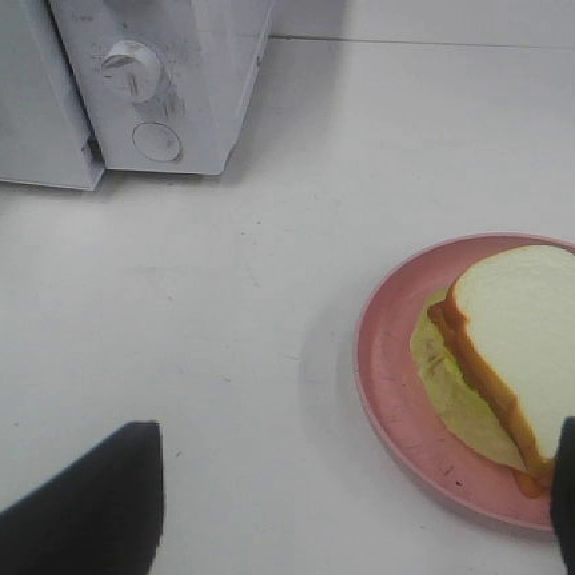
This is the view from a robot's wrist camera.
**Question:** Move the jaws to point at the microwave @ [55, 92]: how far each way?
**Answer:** 8.1 inches left / 1.4 inches up.

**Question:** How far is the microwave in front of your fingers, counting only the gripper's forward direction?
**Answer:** Around 15.6 inches.

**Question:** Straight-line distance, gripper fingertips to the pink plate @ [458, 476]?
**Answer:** Around 10.6 inches.

